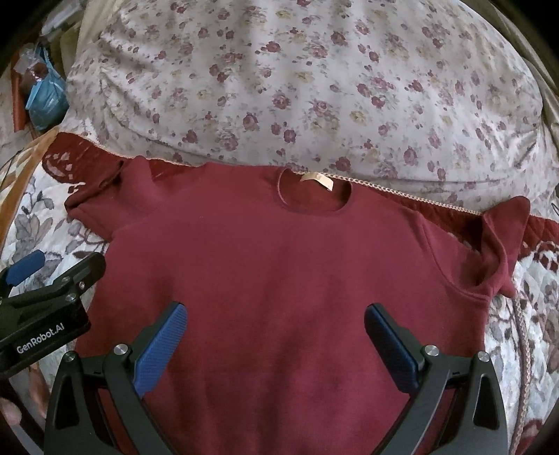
### Give me the depth of the small dark red sweatshirt @ [280, 265].
18.2cm.

### Tell me the distance from the viewpoint to the spot at [443, 132].
24.7cm.

### I need the depth offset of the spot at [212, 144] relative to the spot at [370, 270], please.
14.5cm.

### What's the straight distance from the small dark red sweatshirt @ [280, 265] over to the spot at [443, 132]?
35.6cm.

### Which sits closer to the camera, the spot at [285, 113] or the spot at [205, 237], in this frame?
The spot at [205, 237].

### Is it more than 50cm from the camera to the large flowered pillow @ [297, 87]? (Y/N)
N.

### What depth would a depth sensor at the camera report for the spot at [161, 91]?
30.1cm.

